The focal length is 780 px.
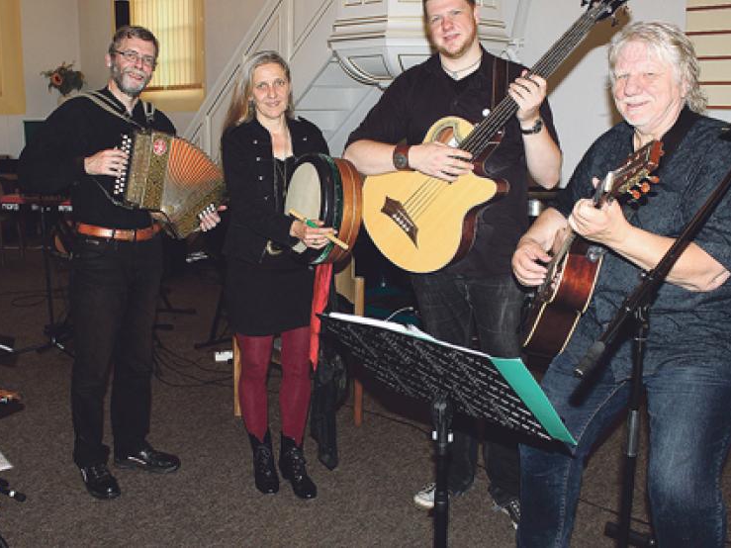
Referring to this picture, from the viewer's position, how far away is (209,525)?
308 cm

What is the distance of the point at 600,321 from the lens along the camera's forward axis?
85.4 inches

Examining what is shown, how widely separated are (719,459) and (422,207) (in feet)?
4.44

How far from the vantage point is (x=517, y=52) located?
5.77 meters

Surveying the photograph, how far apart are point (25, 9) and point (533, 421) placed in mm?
11140

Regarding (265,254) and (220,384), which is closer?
(265,254)

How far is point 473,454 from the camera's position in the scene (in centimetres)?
334

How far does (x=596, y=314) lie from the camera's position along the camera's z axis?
85.7 inches

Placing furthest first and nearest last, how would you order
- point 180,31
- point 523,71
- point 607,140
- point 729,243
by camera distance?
point 180,31 → point 523,71 → point 607,140 → point 729,243

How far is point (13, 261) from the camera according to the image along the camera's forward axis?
862 cm

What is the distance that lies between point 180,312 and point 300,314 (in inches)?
129

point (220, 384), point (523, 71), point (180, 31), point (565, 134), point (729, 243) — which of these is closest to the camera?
point (729, 243)

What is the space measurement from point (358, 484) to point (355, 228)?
1168 mm

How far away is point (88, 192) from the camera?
3099 millimetres

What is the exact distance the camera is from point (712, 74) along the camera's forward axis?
197 inches

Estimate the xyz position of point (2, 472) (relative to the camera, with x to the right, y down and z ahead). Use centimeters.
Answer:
(-165, 90, 352)

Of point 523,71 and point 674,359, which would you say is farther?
point 523,71

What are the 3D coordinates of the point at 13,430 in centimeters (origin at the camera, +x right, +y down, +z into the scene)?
(-182, 81, 400)

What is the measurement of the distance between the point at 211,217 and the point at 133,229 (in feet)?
1.06

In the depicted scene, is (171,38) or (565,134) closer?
(565,134)

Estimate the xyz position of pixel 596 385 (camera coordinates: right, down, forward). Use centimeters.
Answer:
(65, 31, 221)

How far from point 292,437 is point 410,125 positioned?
142 centimetres

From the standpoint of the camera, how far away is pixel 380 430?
4056 millimetres
